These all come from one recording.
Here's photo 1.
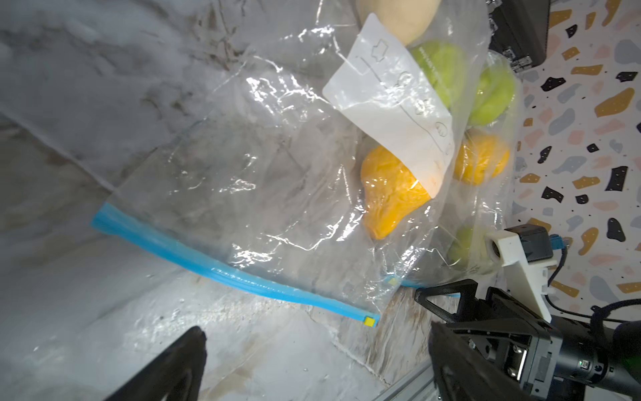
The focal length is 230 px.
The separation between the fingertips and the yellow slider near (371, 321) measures 18 cm.
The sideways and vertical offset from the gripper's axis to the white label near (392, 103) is 5 cm right and 8 cm up.
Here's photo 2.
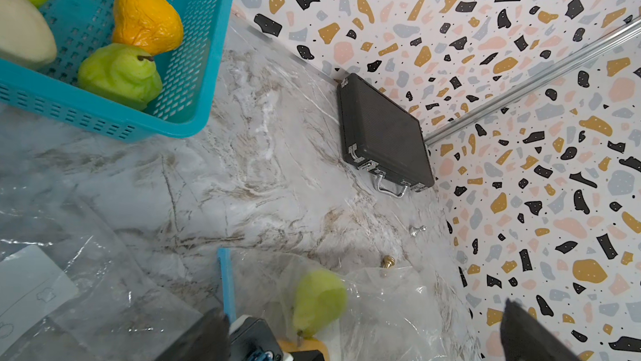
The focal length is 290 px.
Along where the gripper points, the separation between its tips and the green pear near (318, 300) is 19 cm.
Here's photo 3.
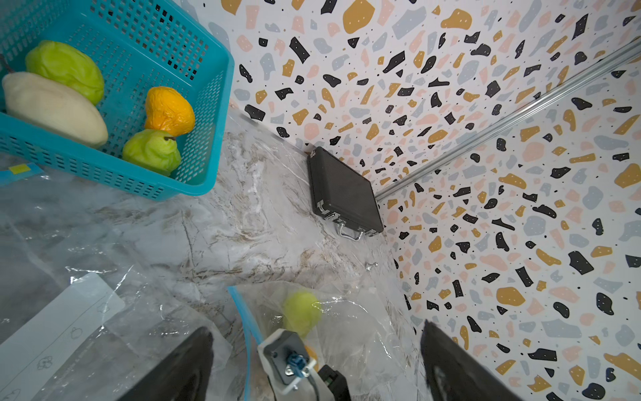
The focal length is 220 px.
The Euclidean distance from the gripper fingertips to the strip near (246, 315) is 30 cm.
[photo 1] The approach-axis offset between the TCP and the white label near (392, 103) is 11 cm.
